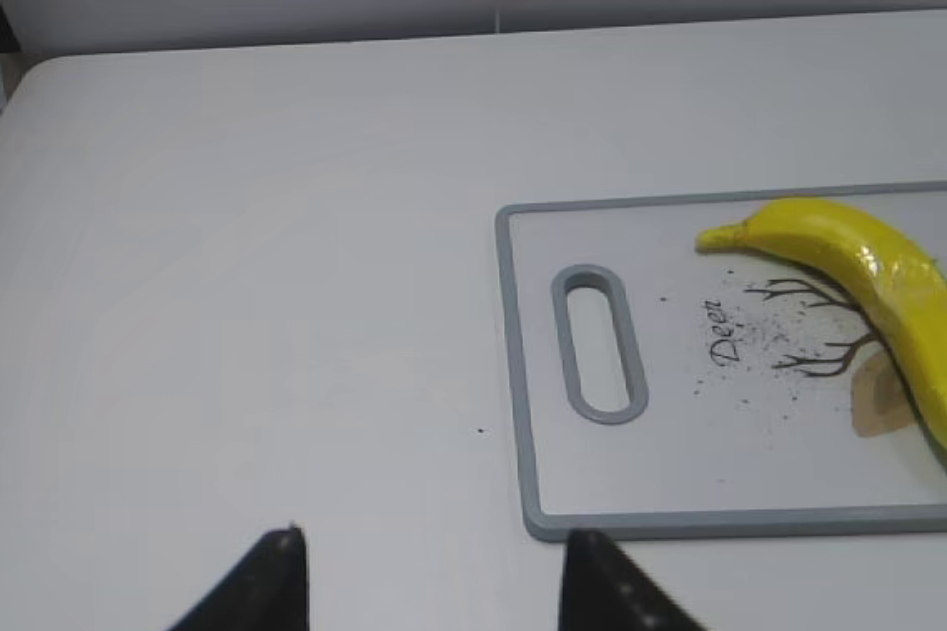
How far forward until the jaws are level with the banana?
0.33 m ahead.
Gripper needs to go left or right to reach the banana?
Right, no doubt.
